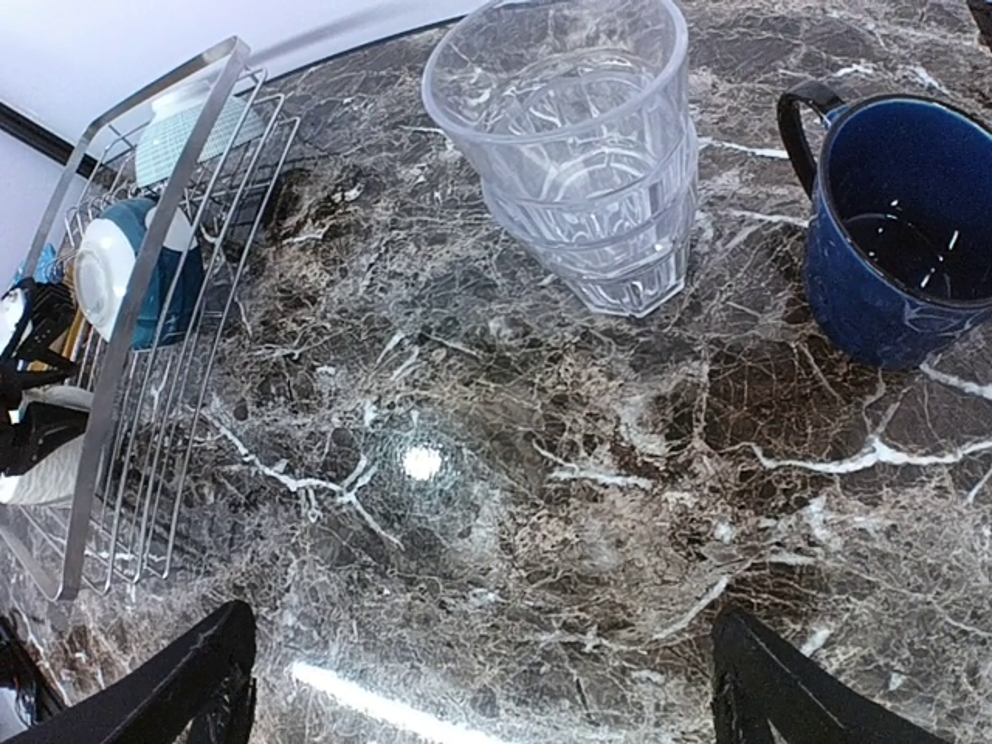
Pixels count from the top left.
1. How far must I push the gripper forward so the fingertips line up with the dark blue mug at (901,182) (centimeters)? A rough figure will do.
13
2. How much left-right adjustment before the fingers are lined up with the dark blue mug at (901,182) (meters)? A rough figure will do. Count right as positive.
0.18
